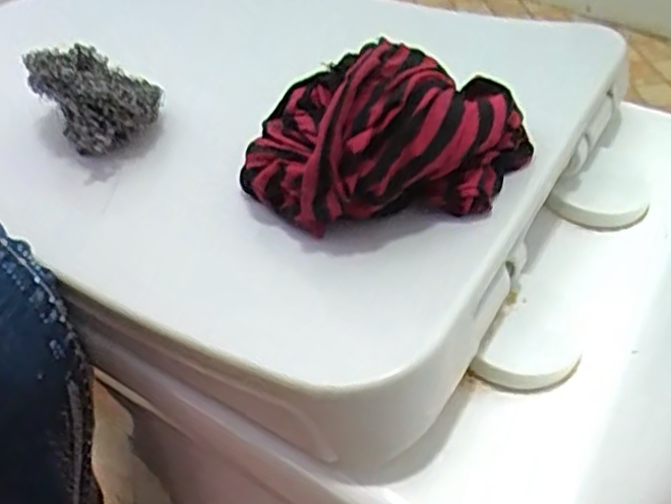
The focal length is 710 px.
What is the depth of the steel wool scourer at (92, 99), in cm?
41.4
